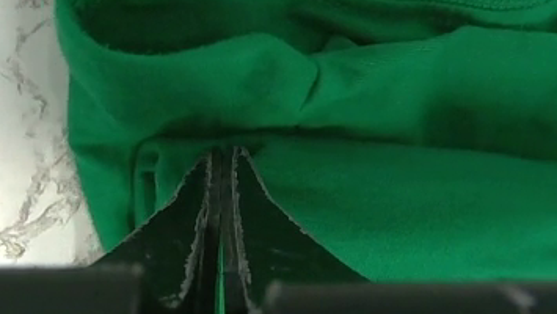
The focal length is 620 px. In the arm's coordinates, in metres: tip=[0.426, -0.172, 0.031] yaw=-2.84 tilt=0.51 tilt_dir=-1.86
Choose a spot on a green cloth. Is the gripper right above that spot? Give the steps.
Green cloth: pixel (465, 110)
Where the gripper would land: (201, 124)
Error right in the image ≈ 0.071 m
Error up in the image ≈ 0.001 m
Image right, in the arm's axes = (cos(yaw), sin(yaw)) = (cos(-2.84), sin(-2.84)) = (-0.955, -0.297)
Image up, in the arm's axes = (-sin(yaw), cos(yaw)) = (0.297, -0.955)
Move = error right · image right + error up · image up = 0.071 · (-0.955, -0.297) + 0.001 · (0.297, -0.955) = (-0.068, -0.022) m
Target = tip + move = (0.426, -0.172) + (-0.068, -0.022) = (0.358, -0.194) m
Length of the move = √((-0.068)² + (-0.022)²) = 0.071 m
Lined up (within 0.02 m)? 0.071 ≥ 0.02, so no
